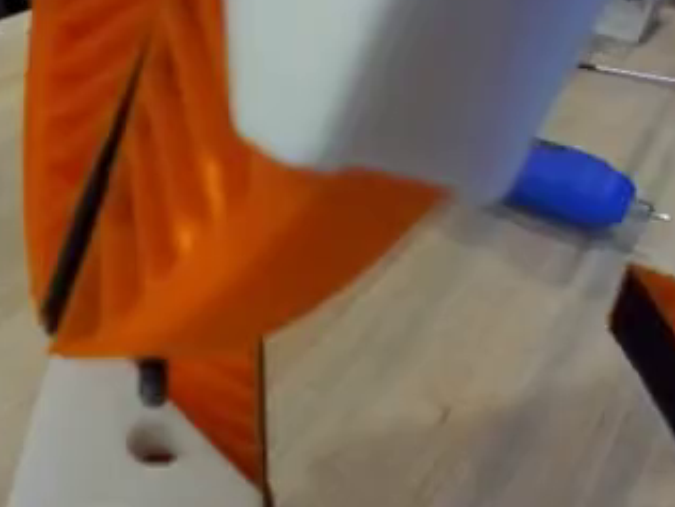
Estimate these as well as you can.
### What depth does the camera see the red-tipped rod @ column 658, row 78 at in millimetres? Roughly is fine. Don't use digits.
seven hundred forty-four millimetres

### Work out which of the holder @ column 114, row 490 and the surface at column 426, row 174 is closer to the camera.
the surface at column 426, row 174

### Identify whichever of the surface at column 270, row 167 and the surface at column 389, row 403 lies farther from the camera.
the surface at column 389, row 403

### What's the camera's distance to the surface at column 95, row 69 in millimetres? Roughly is fine. Don't use digits.
one hundred twenty-three millimetres

### What's the distance from my viewpoint to the surface at column 280, row 255 in millimetres? Roughly is fine. Don't use digits.
seventy-six millimetres

### closer one? the surface at column 35, row 315 / the surface at column 646, row 257
the surface at column 35, row 315

